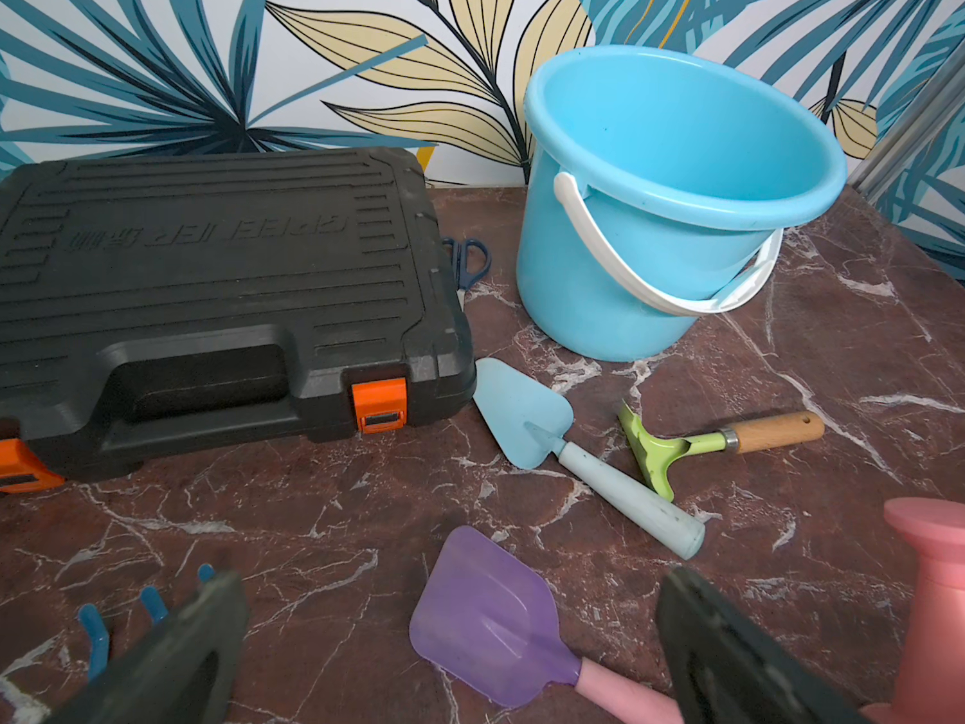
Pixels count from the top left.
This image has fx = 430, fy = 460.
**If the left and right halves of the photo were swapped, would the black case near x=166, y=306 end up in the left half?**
no

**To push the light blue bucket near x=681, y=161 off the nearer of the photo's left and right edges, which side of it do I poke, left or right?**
left

